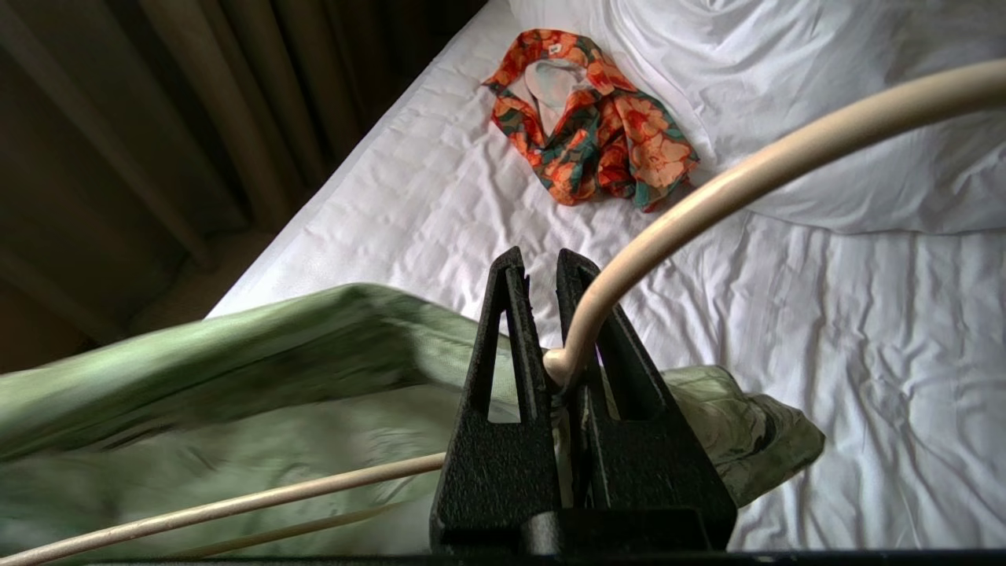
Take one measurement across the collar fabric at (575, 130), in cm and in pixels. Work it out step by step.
Actual size: about 22.0 cm
Edges: (533, 168), (630, 83)
Size in the image = sqrt((630 - 533)^2 + (168 - 83)^2) = 129 px
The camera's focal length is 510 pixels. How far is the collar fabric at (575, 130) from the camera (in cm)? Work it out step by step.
Depth = focal length * actual size / size in the image = 510 * 22.0 / 129 = 87.0 cm
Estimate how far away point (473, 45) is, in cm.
111.1
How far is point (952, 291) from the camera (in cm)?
76.6
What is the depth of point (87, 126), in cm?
124.8
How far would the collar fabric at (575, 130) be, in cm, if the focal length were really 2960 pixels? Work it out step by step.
Depth = focal length * actual size / size in the image = 2960 * 22.0 / 129 = 504.8 cm
